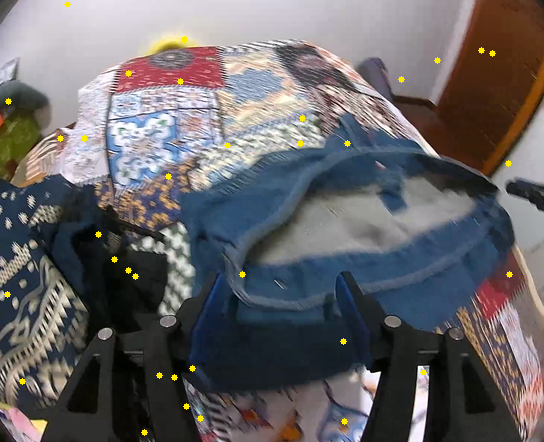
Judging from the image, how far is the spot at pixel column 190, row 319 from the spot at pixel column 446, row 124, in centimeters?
Straight line: 226.6cm.
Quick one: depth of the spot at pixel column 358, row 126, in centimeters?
Roughly 27.5cm.
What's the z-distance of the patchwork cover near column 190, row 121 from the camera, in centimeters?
Depth: 36.4cm.
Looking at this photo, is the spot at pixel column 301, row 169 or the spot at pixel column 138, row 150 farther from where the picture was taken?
The spot at pixel column 138, row 150 is more distant.
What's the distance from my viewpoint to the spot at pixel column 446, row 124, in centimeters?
Roughly 145.2cm.
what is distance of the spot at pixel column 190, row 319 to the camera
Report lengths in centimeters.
About 7.5cm from the camera.
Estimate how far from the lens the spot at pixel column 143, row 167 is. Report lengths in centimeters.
Its depth is about 33.1cm.
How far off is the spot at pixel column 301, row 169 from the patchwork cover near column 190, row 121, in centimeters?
My estimate is 25.0cm.
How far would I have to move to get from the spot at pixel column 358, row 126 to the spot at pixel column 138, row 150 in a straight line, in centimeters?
Approximately 34.4cm.
